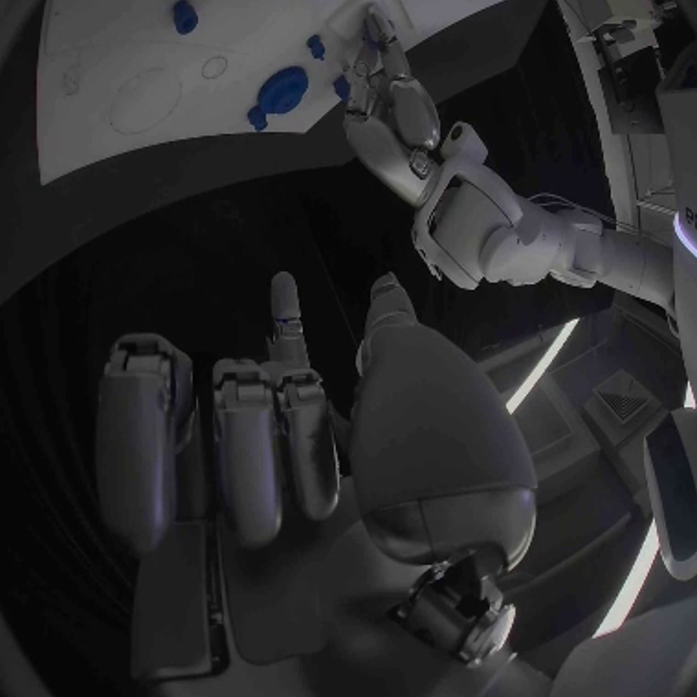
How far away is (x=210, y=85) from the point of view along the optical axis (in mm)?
148

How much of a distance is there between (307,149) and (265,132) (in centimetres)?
17.9

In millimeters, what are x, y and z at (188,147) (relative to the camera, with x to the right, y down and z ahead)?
(-187, -186, 211)

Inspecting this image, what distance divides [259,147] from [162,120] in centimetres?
20.8

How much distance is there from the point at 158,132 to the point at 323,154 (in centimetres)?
46.6

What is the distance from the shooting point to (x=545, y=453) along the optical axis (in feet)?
5.674

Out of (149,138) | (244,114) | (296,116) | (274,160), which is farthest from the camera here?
(274,160)

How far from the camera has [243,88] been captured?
0.180m

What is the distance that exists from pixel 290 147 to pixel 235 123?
0.626ft

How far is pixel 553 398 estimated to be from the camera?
6.061ft

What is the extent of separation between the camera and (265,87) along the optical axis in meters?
0.193

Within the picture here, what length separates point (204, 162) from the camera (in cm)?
26.3

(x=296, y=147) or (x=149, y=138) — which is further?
(x=296, y=147)

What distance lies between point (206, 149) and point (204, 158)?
0.75 inches

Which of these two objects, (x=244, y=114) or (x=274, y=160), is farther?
(x=274, y=160)

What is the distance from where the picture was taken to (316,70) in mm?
216

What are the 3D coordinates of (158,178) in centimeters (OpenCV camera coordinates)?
(-23.5, -16.7, 22.0)

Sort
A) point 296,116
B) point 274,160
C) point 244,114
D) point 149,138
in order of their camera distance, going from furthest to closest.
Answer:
point 274,160 > point 296,116 > point 244,114 > point 149,138

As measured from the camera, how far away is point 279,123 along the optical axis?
0.292 meters

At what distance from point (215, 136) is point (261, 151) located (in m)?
0.129

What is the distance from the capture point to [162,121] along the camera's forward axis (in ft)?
0.477

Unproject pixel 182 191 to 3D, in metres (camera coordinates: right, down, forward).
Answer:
(-0.250, -0.188, 0.289)
